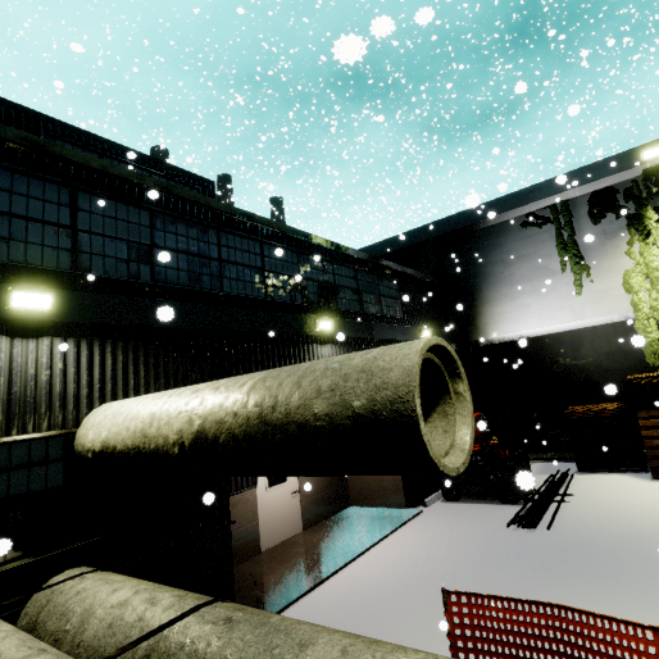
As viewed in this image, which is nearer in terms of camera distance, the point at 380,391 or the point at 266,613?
the point at 380,391

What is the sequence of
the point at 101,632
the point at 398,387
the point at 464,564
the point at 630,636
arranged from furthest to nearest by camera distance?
1. the point at 464,564
2. the point at 101,632
3. the point at 630,636
4. the point at 398,387

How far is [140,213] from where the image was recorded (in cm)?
756

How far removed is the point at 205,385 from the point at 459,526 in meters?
8.25

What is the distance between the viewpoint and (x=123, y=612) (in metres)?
4.27

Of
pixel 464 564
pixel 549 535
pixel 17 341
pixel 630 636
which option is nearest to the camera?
pixel 630 636

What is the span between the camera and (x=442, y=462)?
9.73 feet

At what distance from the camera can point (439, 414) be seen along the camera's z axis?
365 cm

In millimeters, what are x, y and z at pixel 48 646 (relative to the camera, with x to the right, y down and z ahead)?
(-2377, 2692, 3922)

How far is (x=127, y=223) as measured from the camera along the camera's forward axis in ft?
24.1

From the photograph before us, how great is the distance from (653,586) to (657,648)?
3.76 metres

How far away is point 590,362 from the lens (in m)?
18.6

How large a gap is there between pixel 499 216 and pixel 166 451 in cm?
1636

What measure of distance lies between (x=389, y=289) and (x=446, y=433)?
11033mm

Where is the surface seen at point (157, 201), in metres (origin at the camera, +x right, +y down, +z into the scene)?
(-3.14, -2.37, 7.69)

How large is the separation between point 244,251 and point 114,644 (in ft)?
22.9

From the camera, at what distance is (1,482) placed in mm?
5552

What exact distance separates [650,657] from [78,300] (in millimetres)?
7784

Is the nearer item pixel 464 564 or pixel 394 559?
pixel 464 564

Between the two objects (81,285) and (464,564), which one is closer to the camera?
(81,285)

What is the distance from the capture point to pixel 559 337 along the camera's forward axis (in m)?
19.4

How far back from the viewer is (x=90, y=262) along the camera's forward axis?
677cm

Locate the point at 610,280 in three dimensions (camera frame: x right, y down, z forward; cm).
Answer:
(1085, -191, 1484)
